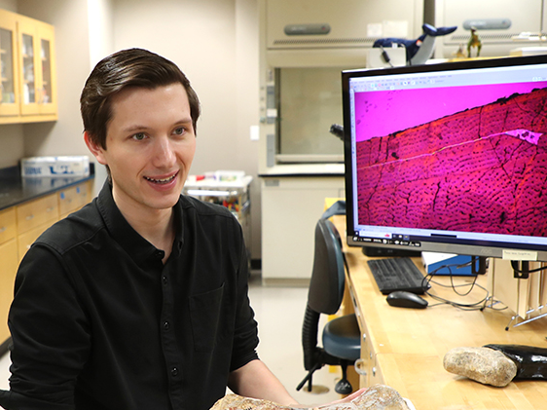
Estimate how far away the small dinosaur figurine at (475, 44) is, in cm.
330.7
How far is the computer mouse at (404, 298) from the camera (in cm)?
157.9
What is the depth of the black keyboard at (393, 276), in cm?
184.3
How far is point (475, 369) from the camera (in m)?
1.123
